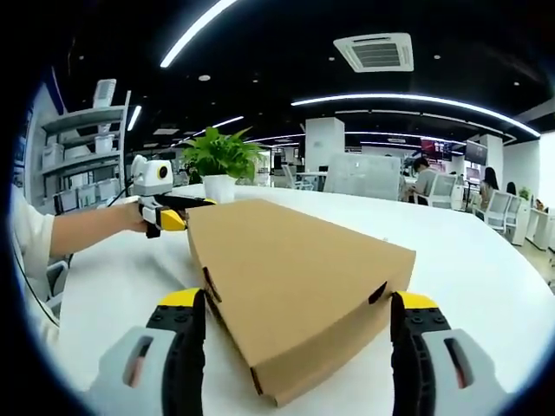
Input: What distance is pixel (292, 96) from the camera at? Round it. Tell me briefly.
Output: The camera's distance to pixel (292, 96) comes out to 3.6 metres.
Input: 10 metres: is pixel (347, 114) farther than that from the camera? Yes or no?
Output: No
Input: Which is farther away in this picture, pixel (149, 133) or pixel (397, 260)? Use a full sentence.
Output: Between pixel (149, 133) and pixel (397, 260), the greater distance from the camera belongs to pixel (149, 133).
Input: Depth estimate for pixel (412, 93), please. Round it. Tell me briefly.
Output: The depth of pixel (412, 93) is 2.5 metres.
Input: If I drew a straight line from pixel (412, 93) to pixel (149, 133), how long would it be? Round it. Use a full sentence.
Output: In the real scene, pixel (412, 93) and pixel (149, 133) are separated by 7.2 metres, point to point.
